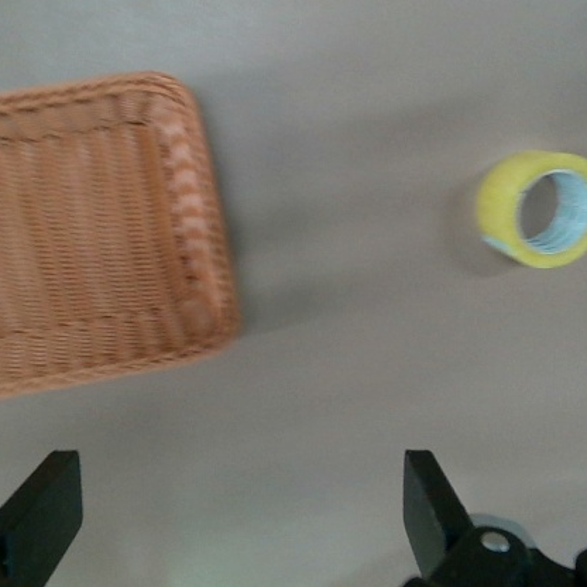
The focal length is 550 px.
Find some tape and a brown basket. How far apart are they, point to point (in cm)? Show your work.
Tape: pixel (573, 232), depth: about 54.2 cm
Brown basket: pixel (24, 241), depth: about 49.4 cm
Gap in the image plane: about 52.5 cm
Depth gap = 54.2 - 49.4 = 4.8 cm
Total distance = sqrt(gap in the image plane^2 + depth gap^2) = sqrt(52.5^2 + 4.8^2) = 52.7 cm
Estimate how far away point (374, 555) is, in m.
0.650
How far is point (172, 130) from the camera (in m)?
0.457
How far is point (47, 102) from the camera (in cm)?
41.0
